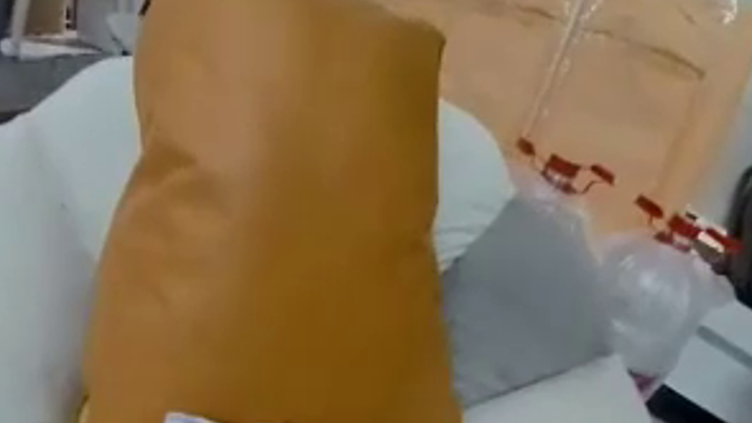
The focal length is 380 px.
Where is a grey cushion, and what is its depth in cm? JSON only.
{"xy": [523, 301], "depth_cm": 50.0}
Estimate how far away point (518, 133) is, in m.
0.907
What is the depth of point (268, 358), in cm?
27.6
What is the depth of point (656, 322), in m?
0.612
